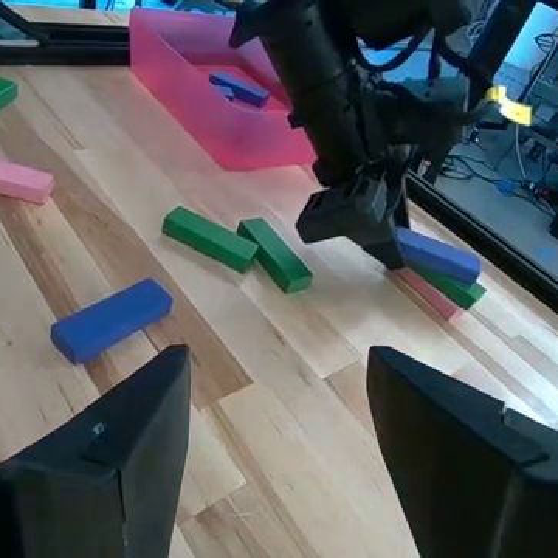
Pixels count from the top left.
Measured from the camera's view, what's the offset of the green block at (188, 225) from the blue block at (87, 332) in left/right, up/down and forward/back?
A) 4.7 centimetres left; 7.2 centimetres down; 9.9 centimetres forward B) 4.7 centimetres left; 7.2 centimetres up; 9.9 centimetres forward C) 4.7 centimetres right; 7.2 centimetres down; 9.9 centimetres forward D) 4.7 centimetres right; 7.2 centimetres up; 9.9 centimetres forward
D
Is the blue block at (87, 332) less broad than 5 centimetres?
A) No B) Yes
B
